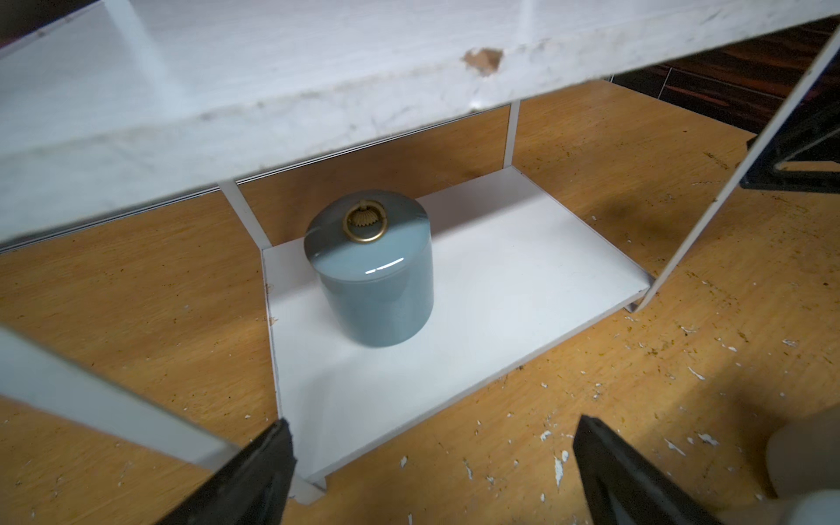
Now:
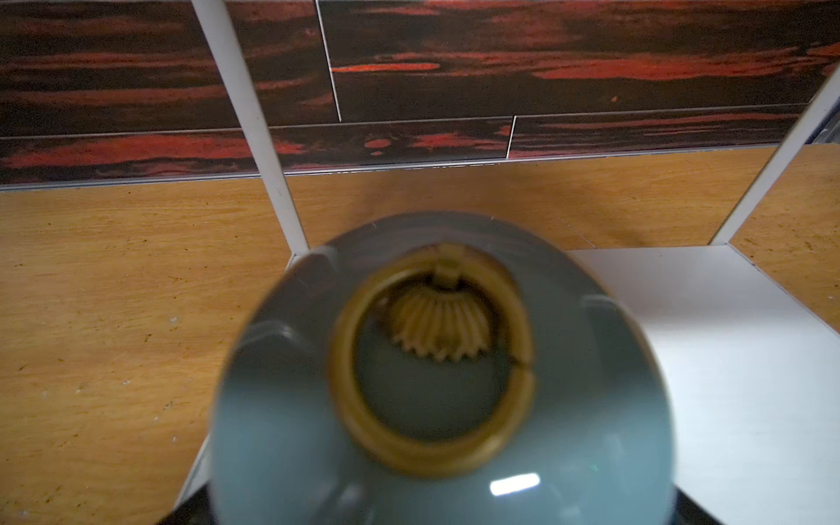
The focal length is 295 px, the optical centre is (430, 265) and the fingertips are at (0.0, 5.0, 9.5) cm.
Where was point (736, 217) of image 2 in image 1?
[507, 151]
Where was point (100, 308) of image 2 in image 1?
[123, 318]
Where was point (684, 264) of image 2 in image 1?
[493, 182]
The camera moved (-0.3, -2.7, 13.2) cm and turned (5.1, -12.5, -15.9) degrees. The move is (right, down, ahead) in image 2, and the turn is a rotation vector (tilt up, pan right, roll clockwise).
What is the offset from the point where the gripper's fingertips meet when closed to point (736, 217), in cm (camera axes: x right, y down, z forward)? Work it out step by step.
Same point in image 1: (507, 151)
Lens distortion: small
Corrected for the turn = (507, 151) rotated by (-5.1, 12.5, 15.9) degrees = (605, 207)
Disparity in x = 605 - 736 = -131 px
Pixels from centre = 605 - 430 = 175 px
Depth = (focal length * move right - pixels from centre * move ahead) / disparity = (295 * (-0.3) - 175 * 13.2) / (-131) = (-88.5 - 2310) / (-131) = -2398.5 / (-131) = 18.3 cm
Right of the camera = (x - centre x) * depth / focal length = (736 - 430) * 18.3 / 295 = 19.0 cm
Down from the camera = (y - centre y) * depth / focal length = (217 - 265) * 18.3 / 295 = -3.0 cm
From the fingertips = (right, down, depth) - fingertips = (19.0, -3.0, 18.3) - (0.0, 5.0, 9.5) = (19.0, -8.0, 8.8) cm
Between the fingers? no
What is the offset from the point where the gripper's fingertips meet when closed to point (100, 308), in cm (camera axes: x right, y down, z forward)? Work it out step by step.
Same point in image 1: (123, 318)
Lens distortion: small
Corrected for the turn = (123, 318) rotated by (-5.1, 12.5, 15.9) degrees = (226, 269)
Disparity in x = 226 - 100 = 126 px
Pixels from centre = 226 - 430 = -204 px
Depth = (focal length * move right - pixels from centre * move ahead) / disparity = (295 * (-0.3) - (-204) * 13.2) / 126 = (-88.5 - (-2692.8)) / 126 = 2604.3 / 126 = 20.7 cm
Right of the camera ~ -23.3 cm
Down from the camera ~ 2.8 cm
From the fingertips = (right, down, depth) - fingertips = (-23.3, 2.8, 20.7) - (0.0, 5.0, 9.5) = (-23.3, -2.2, 11.2) cm
Between the fingers? no
